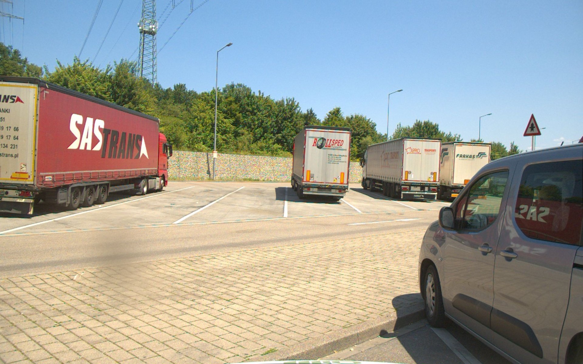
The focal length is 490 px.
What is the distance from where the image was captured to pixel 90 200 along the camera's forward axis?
1902cm

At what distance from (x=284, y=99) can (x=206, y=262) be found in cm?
5728

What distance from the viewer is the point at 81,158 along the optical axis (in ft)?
58.3

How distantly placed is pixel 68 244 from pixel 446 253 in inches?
328

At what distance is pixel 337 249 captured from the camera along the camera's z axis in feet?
31.3

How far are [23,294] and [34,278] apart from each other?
2.44 ft

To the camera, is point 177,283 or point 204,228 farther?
point 204,228

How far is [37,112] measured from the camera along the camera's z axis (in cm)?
1454

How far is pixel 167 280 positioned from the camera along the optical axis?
6490 millimetres

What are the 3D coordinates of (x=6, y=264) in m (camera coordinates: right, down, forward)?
(-4.59, 1.29, 7.76)

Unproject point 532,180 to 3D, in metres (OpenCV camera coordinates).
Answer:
(1.71, 0.01, 3.55)

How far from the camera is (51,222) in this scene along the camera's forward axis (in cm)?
1437

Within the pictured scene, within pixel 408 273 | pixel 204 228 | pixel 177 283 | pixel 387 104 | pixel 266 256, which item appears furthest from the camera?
pixel 387 104

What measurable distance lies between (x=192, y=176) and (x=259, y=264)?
4005cm

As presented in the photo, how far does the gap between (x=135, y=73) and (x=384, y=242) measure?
4178 cm

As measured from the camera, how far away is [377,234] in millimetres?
11969

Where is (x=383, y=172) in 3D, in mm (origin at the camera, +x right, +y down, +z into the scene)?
(6757, -501, 37792)

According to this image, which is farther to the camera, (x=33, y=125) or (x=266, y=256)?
(x=33, y=125)

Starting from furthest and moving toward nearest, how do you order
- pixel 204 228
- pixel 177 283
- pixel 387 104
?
pixel 387 104 > pixel 204 228 > pixel 177 283

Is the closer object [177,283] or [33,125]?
[177,283]

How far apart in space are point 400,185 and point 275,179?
23.0 m

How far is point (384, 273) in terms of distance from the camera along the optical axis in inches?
293

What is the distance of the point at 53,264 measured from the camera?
7928 millimetres
